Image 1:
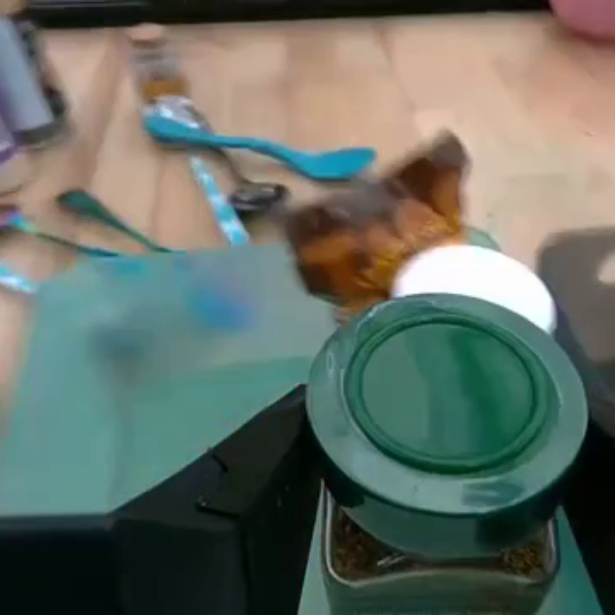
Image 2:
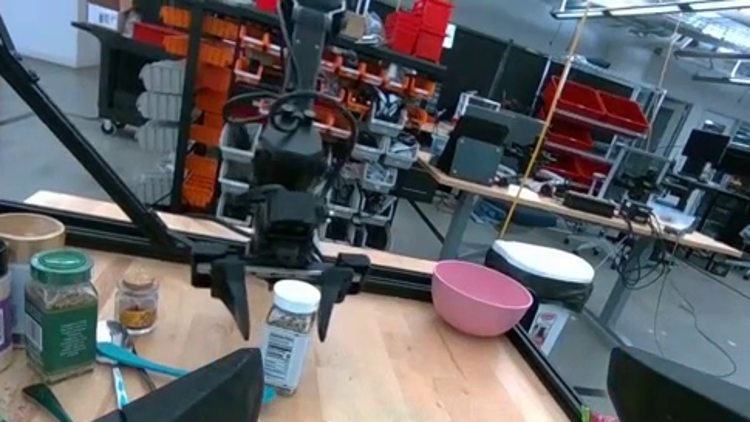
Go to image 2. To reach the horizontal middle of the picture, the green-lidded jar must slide right.
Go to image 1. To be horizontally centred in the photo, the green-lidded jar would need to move left.
